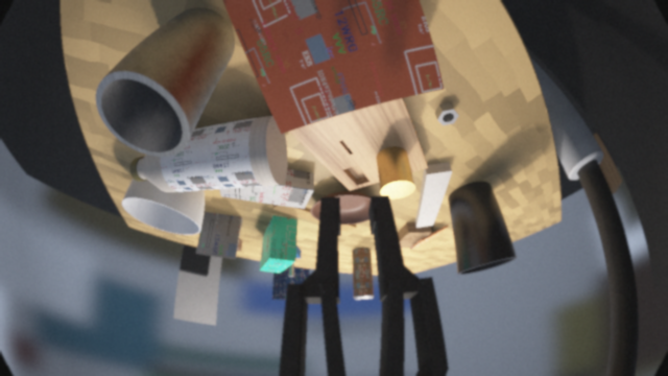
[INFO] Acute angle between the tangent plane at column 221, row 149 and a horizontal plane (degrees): 59
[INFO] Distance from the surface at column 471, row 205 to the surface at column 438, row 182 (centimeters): 7.2
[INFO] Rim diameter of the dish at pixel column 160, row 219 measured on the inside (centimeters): 13.3
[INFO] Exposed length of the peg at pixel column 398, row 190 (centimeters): 4.0
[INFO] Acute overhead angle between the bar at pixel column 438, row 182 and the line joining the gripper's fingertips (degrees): 77
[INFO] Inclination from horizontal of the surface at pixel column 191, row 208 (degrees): 88
